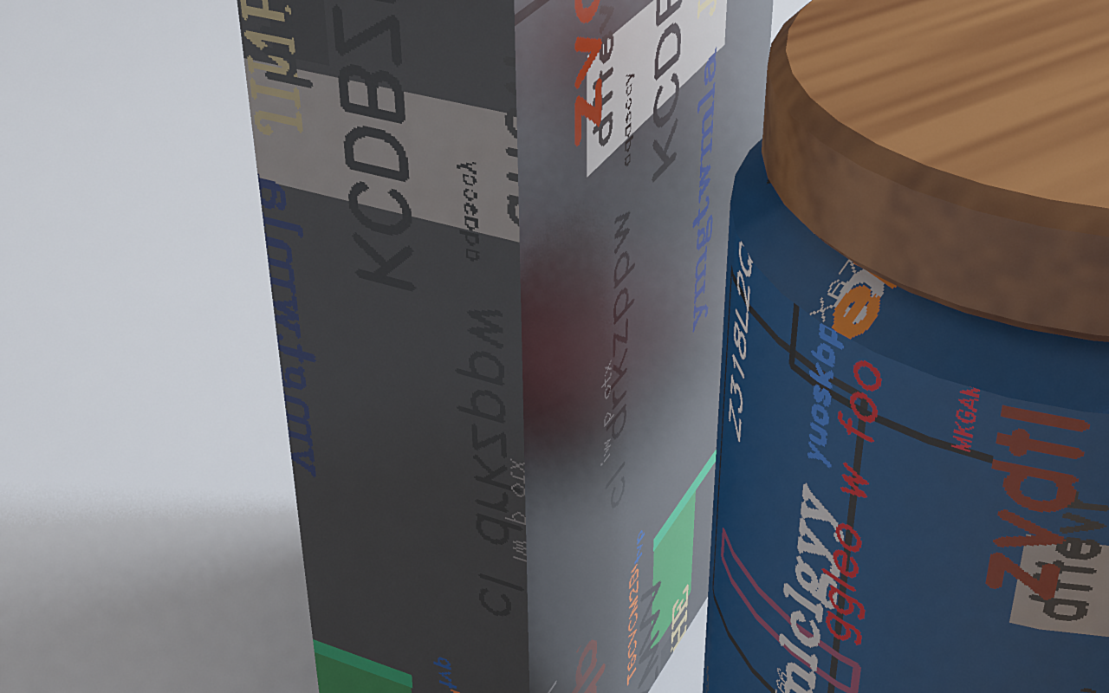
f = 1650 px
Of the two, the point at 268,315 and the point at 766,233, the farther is the point at 268,315.
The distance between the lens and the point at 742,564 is 21.1 cm.
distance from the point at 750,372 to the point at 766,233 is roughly 1.7 cm
